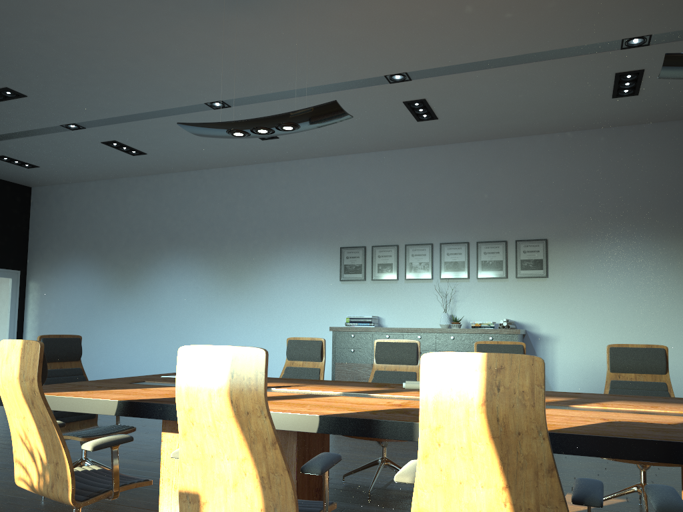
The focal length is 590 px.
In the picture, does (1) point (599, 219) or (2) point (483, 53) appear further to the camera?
(1) point (599, 219)

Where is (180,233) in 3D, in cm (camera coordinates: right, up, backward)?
(-259, 80, -949)

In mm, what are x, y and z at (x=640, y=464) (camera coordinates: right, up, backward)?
(1852, -1121, -3657)

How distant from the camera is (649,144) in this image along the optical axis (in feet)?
23.1

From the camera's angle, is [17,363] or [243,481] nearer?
[243,481]

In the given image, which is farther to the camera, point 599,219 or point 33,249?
point 33,249

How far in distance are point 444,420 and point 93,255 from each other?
9441 mm

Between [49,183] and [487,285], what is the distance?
7.85 metres

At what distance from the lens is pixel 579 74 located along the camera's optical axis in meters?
5.76

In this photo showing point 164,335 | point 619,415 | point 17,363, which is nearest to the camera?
point 17,363

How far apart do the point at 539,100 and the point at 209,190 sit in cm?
517

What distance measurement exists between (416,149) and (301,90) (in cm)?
237

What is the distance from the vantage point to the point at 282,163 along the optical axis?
8.89 metres

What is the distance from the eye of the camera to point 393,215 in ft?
26.8

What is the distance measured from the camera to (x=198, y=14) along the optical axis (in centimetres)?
477

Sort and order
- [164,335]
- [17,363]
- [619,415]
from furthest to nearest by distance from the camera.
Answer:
[164,335]
[619,415]
[17,363]

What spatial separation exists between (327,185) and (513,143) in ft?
8.65

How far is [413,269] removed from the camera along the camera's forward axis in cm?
798

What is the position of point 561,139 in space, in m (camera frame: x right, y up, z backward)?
(2.77, 1.81, -7.42)

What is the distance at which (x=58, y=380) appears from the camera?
14.6 feet

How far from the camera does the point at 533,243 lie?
24.4ft

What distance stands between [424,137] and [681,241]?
10.8 ft

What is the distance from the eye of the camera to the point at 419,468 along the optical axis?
79.9 inches
